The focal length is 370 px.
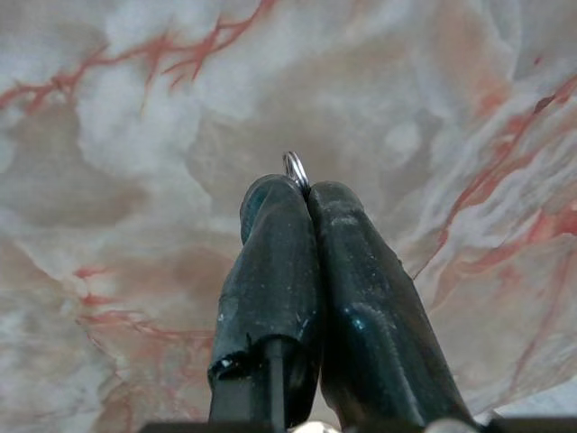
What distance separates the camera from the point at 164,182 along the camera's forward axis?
0.650ft

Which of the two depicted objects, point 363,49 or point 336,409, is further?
point 363,49

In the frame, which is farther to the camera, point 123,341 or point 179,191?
point 123,341

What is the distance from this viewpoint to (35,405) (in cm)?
26.7

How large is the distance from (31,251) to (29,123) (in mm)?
76

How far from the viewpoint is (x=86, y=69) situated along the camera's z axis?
15.9 centimetres

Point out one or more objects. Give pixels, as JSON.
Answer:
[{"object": "key ring", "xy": [296, 168]}]

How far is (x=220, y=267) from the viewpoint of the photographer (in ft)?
0.79

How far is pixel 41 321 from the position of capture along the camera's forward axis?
0.23 m

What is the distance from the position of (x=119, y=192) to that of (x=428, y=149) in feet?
0.62

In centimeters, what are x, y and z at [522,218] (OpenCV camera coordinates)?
(20.0, 0.8, 29.7)

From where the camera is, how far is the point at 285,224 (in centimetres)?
6.9

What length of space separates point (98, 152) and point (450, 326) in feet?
1.15

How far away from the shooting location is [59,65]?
6.12 inches

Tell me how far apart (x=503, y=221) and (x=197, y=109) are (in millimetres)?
258

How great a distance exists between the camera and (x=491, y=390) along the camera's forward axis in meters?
0.49

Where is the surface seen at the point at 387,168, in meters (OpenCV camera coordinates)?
(0.067, -0.027, 0.233)

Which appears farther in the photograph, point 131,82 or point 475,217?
point 475,217
